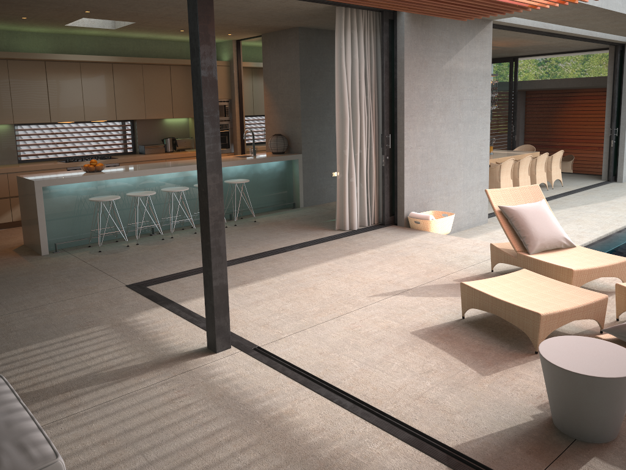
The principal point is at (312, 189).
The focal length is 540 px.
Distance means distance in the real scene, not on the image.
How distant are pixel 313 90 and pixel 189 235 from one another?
10.9ft

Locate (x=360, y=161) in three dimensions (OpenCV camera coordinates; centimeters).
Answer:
(65, -38, 740)

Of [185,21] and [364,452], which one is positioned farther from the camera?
[185,21]

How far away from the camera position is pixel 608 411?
2615 mm

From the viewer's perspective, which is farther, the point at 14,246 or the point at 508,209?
the point at 14,246

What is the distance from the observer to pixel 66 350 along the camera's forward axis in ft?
12.6

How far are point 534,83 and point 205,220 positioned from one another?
570 inches

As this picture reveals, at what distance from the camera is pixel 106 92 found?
9.01m

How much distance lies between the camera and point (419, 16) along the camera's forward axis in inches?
288

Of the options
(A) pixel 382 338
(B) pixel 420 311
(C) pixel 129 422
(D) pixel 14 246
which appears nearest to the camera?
(C) pixel 129 422

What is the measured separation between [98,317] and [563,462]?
138 inches

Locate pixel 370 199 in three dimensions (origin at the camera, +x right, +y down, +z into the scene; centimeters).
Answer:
(81, 13, 761)

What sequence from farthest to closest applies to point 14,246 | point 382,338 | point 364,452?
point 14,246 → point 382,338 → point 364,452

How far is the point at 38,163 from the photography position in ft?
28.2

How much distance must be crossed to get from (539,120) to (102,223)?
1619cm

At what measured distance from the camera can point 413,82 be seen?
737cm

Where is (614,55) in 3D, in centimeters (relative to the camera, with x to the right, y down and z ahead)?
(716, -317, 1282)

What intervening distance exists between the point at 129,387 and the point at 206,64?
207cm

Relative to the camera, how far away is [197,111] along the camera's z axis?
354cm

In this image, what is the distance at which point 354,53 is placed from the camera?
712 cm

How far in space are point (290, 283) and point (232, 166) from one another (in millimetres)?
3470

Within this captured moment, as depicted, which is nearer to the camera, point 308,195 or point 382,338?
point 382,338

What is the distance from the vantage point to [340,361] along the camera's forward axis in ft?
11.8
